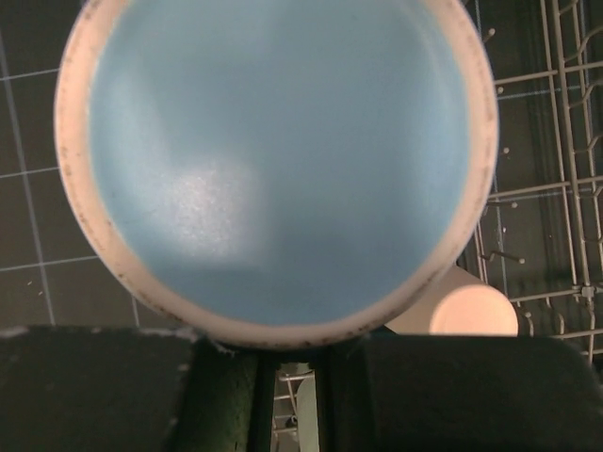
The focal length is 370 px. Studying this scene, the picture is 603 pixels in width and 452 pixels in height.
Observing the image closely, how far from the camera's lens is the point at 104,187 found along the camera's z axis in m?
0.074

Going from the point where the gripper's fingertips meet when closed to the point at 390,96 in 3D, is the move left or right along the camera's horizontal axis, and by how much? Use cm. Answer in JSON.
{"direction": "right", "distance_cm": 2.1}

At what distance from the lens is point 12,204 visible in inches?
16.79

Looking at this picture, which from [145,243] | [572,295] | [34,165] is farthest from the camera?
[34,165]

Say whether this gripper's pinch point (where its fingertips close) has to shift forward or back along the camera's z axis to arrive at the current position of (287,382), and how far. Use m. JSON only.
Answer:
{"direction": "forward", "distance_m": 0.268}

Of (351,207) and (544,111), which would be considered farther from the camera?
(544,111)

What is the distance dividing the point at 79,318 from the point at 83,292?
3.2cm

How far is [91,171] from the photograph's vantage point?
7.4 centimetres

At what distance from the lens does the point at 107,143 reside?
0.243 feet

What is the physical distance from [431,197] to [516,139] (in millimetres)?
384

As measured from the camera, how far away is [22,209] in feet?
1.399

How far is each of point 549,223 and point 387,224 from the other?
407mm

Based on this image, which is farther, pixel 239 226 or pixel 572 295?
pixel 572 295

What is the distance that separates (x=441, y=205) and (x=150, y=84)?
2.51 inches

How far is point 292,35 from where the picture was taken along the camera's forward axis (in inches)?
2.96

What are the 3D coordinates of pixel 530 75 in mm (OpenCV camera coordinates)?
(239, -157, 383)

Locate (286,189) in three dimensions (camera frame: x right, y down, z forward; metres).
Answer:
(-0.003, -0.007, 0.075)

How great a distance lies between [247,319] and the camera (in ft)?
0.225

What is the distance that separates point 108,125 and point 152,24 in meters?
0.022

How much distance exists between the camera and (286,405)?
0.426 metres

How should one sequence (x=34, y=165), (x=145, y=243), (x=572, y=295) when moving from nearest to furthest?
(x=145, y=243) < (x=572, y=295) < (x=34, y=165)

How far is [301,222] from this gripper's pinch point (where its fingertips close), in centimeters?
7.7

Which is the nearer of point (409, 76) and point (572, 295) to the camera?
point (409, 76)

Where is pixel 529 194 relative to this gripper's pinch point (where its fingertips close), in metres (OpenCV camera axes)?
(0.247, -0.052, 0.245)

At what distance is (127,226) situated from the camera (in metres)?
0.073

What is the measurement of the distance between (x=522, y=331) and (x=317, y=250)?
16.74 inches

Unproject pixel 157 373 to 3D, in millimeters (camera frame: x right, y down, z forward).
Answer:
(-13, 13, 33)
